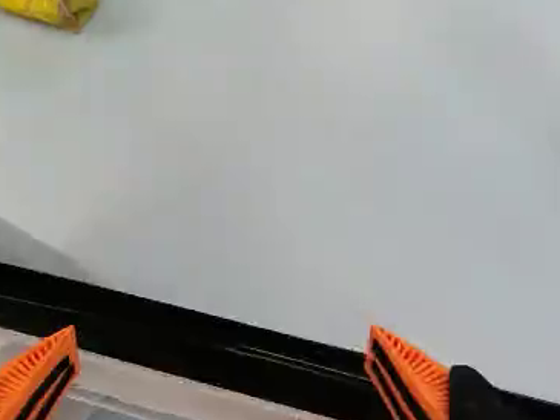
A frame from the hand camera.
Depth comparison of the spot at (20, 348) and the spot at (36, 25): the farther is the spot at (36, 25).
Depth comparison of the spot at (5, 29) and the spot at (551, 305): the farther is the spot at (5, 29).
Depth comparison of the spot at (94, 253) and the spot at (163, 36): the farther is the spot at (163, 36).
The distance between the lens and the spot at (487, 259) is 112.5 cm.
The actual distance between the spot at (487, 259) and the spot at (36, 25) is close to 168.1 cm.
